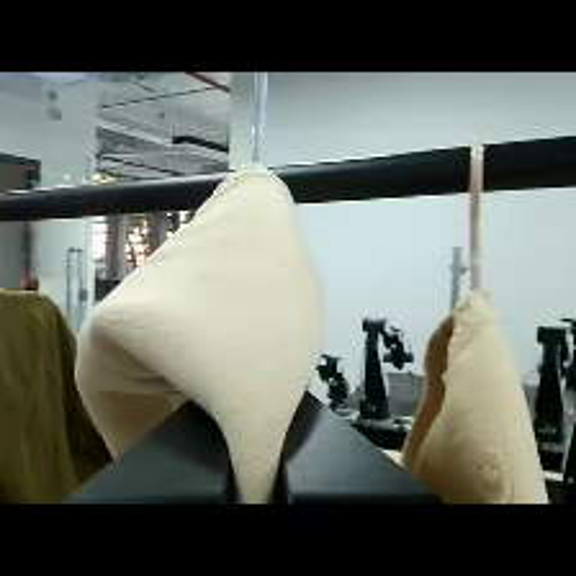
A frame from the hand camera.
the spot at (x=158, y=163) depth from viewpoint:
6.7 metres
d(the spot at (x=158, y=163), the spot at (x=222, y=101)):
1.0 metres
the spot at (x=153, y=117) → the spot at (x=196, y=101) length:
0.5 metres
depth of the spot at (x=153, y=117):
6.3 metres
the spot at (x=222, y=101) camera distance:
6.2 metres
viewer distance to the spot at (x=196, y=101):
6.2 metres
